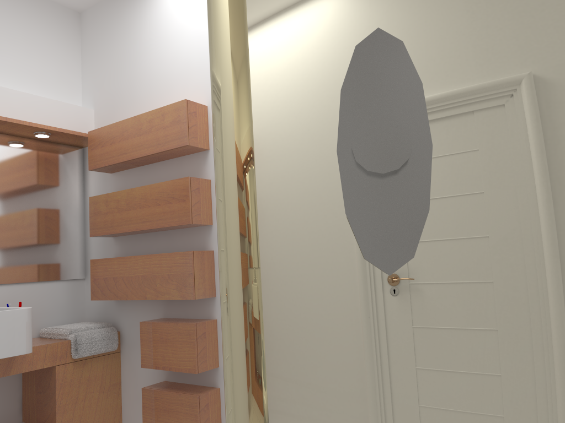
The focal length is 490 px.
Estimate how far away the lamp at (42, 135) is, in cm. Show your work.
Endpoints: (33, 134), (50, 135)
Actual size ≈ 9.9 cm
Size in the image = √((50 - 33)² + (135 - 134)²) = 17 px
Depth = focal length × actual size / size in the image = 490 × 9.9 / 17 = 285.4 cm
